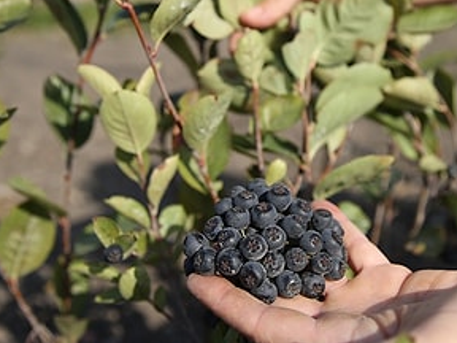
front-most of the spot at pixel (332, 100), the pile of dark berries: pile of dark berries
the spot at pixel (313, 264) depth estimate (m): 0.378
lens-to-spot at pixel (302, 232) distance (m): 0.381
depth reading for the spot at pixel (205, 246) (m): 0.377
